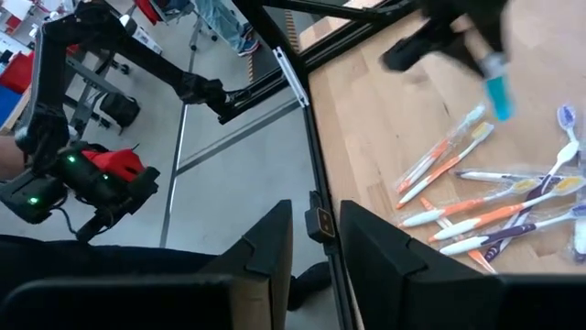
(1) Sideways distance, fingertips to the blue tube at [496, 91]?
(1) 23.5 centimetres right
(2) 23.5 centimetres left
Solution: (1)
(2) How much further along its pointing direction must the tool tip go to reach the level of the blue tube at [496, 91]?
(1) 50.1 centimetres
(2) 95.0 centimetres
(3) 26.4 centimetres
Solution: (3)
